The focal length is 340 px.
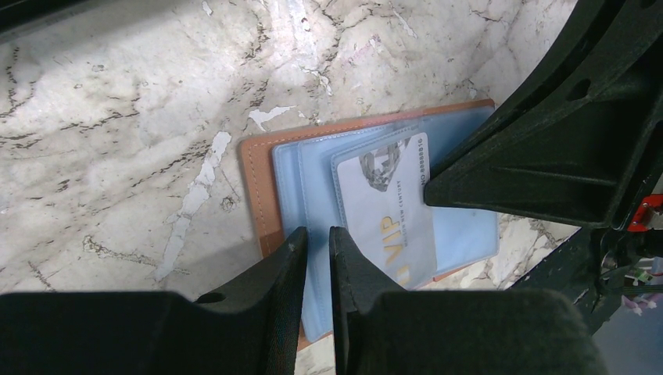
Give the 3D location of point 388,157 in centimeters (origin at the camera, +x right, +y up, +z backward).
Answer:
(2.7, 1.7, -16.9)

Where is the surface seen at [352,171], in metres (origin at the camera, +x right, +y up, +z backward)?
(0.008, 0.010, -0.160)

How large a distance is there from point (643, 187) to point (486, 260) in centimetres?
11.6

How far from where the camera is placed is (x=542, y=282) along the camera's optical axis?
282mm

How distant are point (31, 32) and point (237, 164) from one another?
0.243 feet

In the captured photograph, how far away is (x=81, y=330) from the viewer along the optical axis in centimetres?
3.1

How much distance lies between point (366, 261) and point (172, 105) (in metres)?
0.090

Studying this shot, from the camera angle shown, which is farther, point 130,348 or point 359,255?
point 359,255

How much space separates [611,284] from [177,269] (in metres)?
0.400

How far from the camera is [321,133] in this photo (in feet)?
0.512

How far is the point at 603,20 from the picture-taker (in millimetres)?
132

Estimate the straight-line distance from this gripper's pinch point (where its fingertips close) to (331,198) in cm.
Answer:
1.9

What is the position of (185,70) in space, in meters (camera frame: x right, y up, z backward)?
(-0.055, 0.045, -0.125)

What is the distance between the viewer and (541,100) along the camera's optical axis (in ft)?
0.496

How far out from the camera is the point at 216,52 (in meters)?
0.129

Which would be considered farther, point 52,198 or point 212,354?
point 52,198

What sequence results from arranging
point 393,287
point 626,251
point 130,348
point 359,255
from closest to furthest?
1. point 130,348
2. point 393,287
3. point 359,255
4. point 626,251

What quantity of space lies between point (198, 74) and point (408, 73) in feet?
0.343

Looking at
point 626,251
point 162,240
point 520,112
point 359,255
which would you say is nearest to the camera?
point 359,255

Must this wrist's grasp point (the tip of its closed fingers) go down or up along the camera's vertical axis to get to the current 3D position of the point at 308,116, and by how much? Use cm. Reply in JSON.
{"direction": "up", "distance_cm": 5.2}

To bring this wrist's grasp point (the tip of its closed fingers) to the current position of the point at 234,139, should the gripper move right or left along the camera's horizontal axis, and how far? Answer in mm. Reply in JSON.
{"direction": "left", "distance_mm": 34}

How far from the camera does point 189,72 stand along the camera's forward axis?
0.411 feet

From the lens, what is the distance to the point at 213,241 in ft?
0.458

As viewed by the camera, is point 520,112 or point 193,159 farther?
point 520,112

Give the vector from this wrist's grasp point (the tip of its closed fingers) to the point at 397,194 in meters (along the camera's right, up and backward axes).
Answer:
(0.039, 0.017, -0.025)

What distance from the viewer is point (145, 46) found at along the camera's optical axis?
117mm

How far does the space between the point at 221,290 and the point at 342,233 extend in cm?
6.0
